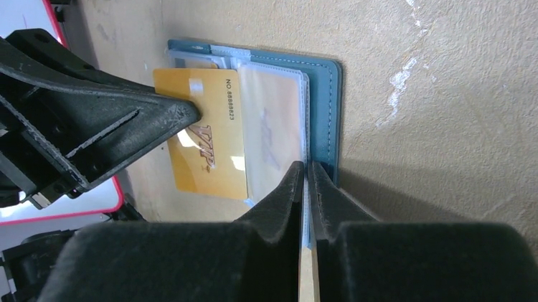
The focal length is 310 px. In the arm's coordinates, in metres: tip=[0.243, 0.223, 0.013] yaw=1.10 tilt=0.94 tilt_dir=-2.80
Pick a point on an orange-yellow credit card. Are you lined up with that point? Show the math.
Orange-yellow credit card: pixel (206, 147)
Going straight down, the gripper lands at: (316, 163)
Gap right in the picture ≈ -0.080 m
Gap up in the picture ≈ -0.007 m (measured in the arm's xy plane; from this camera angle, the point appears above the landing spot)
Picture right, in the arm's axes = (cos(yaw), sin(yaw)) = (cos(1.10), sin(1.10)) = (0.454, 0.891)
Picture up, in the arm's axes = (-sin(yaw), cos(yaw)) = (-0.891, 0.454)
Move = gap right × picture right + gap up × picture up = -0.080 × (0.454, 0.891) + (-0.007) × (-0.891, 0.454) = (-0.030, -0.074) m
Goal = tip + move = (0.243, 0.223) + (-0.030, -0.074) = (0.213, 0.149) m
Length of the move = √((-0.030)² + (-0.074)²) = 0.080 m
Lined up (within 0.02 m)? 0.080 ≥ 0.02, so no
